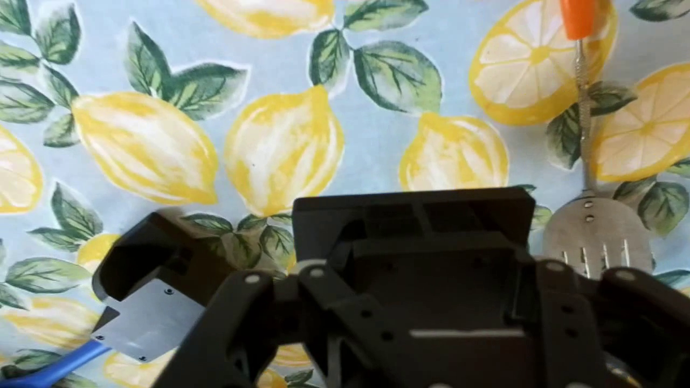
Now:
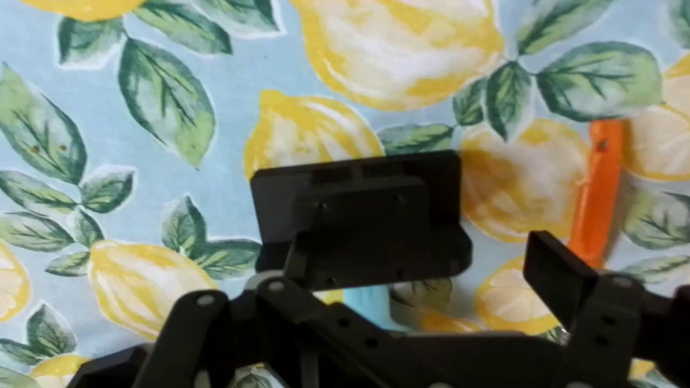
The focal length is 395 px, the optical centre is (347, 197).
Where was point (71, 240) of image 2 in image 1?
[51, 104]
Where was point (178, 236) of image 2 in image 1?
[143, 75]
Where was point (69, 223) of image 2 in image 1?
[42, 84]
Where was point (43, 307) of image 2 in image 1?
[57, 185]
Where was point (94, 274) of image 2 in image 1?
[86, 138]
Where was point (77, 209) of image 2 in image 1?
[42, 65]
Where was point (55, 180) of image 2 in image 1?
[9, 35]
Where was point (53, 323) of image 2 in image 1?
[72, 200]
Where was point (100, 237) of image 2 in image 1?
[74, 93]
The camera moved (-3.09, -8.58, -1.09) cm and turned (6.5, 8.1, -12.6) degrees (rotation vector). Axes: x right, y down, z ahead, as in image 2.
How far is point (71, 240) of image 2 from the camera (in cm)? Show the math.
Match in image 1: (51, 104)
Lens distortion: small
With the camera's turn undone = (51, 104) rotated by (-6.5, -8.1, 12.6) degrees = (-8, 68)
Shift in y = 68 - 240 = -172 px
Pixels from centre = 68 - 197 = -129 px
Depth = (focal length * move down - pixels from centre * move ahead) / shift = (395 * (-8.58) - (-129) * (-1.09)) / (-172) = (-3389.1 - 140.61) / (-172) = -3529.71 / (-172) = 20.5 cm
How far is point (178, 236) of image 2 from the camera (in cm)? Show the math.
Match in image 1: (143, 75)
Lens distortion: small
With the camera's turn undone = (143, 75) rotated by (-6.5, -8.1, 12.6) degrees = (105, 65)
Shift in y = 65 - 236 = -171 px
Pixels from centre = 65 - 197 = -132 px
Depth = (focal length * move down - pixels from centre * move ahead) / shift = (395 * (-8.58) - (-132) * (-1.09)) / (-171) = (-3389.1 - 143.88) / (-171) = -3532.98 / (-171) = 20.7 cm
